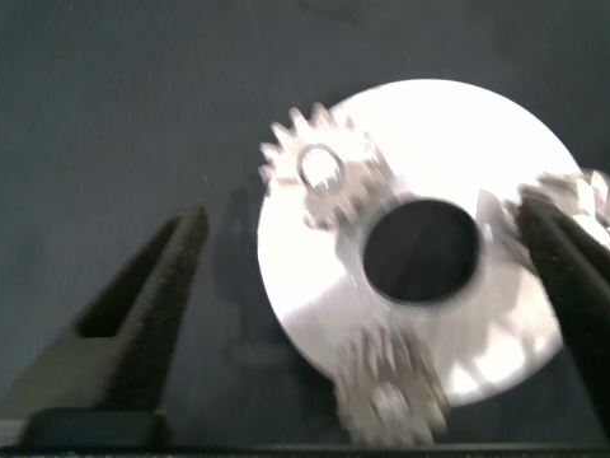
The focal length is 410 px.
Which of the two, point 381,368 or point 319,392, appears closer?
point 381,368

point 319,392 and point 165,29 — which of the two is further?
point 319,392

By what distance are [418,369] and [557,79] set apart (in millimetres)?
125

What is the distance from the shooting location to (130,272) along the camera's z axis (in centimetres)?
9.4

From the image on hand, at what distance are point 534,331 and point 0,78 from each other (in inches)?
10.08

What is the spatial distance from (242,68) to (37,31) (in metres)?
0.091

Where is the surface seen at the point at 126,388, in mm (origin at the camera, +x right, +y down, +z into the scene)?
(-32, 29, 76)

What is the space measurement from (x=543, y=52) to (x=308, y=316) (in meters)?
0.140

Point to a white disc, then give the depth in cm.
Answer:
(294, 280), 17.6 cm

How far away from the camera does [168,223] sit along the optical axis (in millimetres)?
111

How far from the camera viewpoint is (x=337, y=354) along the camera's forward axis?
0.576 ft

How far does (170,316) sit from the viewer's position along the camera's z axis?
9.8cm

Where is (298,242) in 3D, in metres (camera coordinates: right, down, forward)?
(-0.003, 0.006, 0.173)

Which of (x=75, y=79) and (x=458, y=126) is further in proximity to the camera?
(x=75, y=79)

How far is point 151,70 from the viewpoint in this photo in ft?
0.582

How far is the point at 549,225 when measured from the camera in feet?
0.349

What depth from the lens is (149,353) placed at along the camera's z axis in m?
0.085

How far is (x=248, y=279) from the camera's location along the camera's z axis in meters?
0.191
